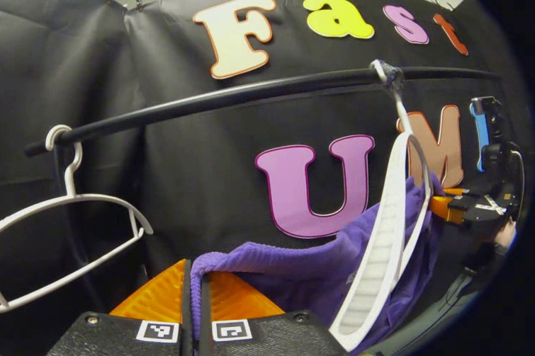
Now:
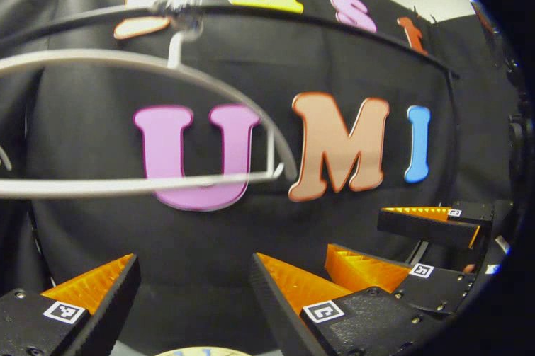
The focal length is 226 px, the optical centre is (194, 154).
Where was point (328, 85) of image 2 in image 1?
[413, 101]
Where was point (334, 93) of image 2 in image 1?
[421, 108]
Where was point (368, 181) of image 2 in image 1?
[454, 180]
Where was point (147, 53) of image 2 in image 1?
hidden
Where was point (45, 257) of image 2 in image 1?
hidden
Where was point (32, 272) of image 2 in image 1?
hidden
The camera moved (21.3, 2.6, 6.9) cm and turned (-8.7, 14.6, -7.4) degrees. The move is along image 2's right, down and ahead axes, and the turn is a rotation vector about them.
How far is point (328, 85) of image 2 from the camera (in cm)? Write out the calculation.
Match in image 1: (413, 101)
Lens distortion: too large to triangulate
Depth by eye ≈ 46.0 cm
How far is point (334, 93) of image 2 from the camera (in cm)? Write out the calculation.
Match in image 1: (421, 108)
Lens distortion: too large to triangulate
Depth by eye ≈ 46.0 cm
